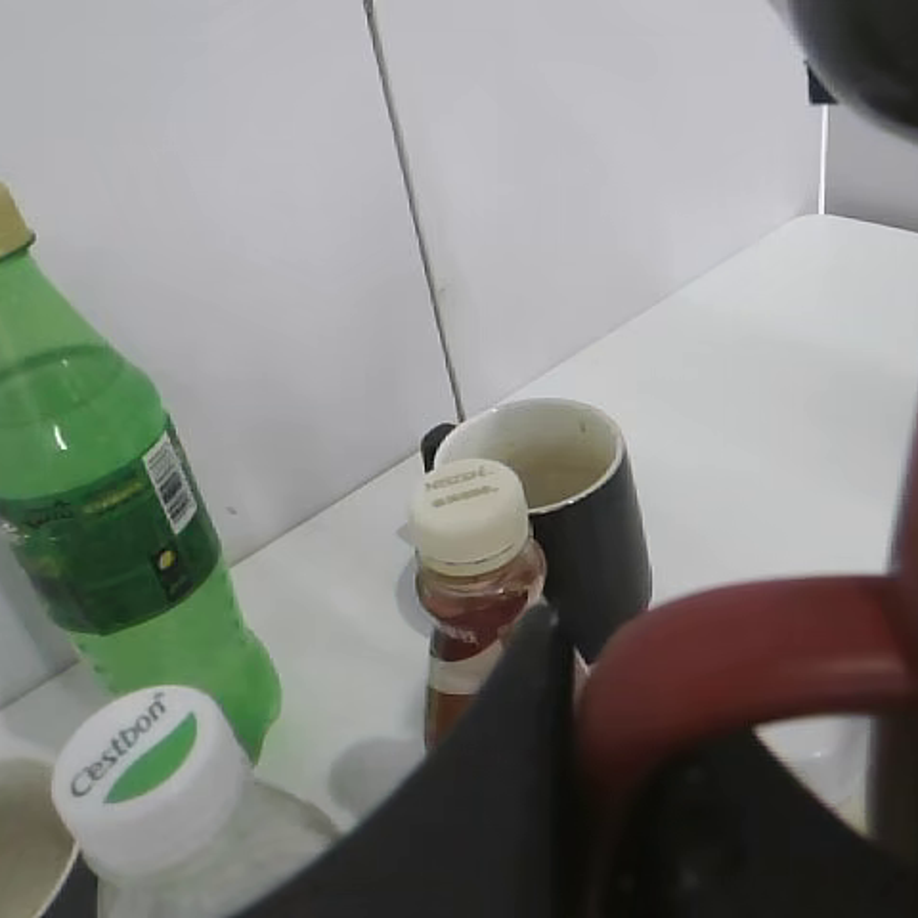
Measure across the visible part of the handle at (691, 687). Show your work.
Real span ≈ 2.8 cm
Endpoints: (578, 727), (895, 616)
Span in pixels = √((895 - 578)² + (727 - 616)²) = 336 px
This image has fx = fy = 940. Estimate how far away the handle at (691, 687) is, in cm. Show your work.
Depth = focal length · real span / span in pixels = 940 · 2.8 / 336 = 7.8 cm
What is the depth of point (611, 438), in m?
0.42
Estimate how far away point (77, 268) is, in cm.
39.1
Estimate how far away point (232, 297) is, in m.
0.45
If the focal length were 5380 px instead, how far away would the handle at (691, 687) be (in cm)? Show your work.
Depth = focal length · real span / span in pixels = 5380 · 2.8 / 336 = 44.8 cm
